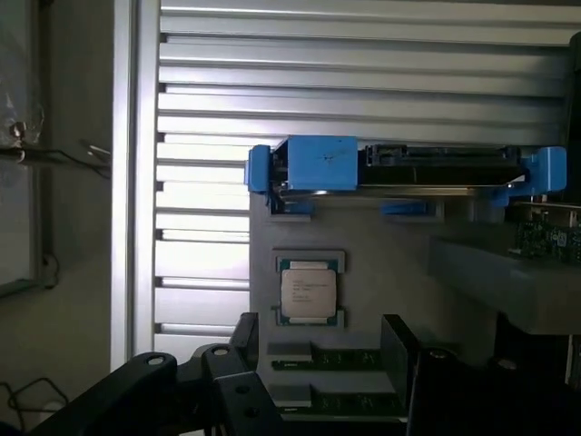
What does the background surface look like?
It is a silvery, ridged metal surface with long parallel slats.
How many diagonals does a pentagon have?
A pentagon has five diagonals.
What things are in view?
A cpu, green circuit boards, blue plastic parts, grey holders, black gripper fingers, cables
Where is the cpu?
The cpu sits in a grey holder on a flat grey plate.
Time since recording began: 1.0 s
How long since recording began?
1.0 s
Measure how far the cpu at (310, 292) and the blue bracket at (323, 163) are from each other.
I get 162 mm.
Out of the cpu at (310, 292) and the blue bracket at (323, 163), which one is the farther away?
It's the cpu.
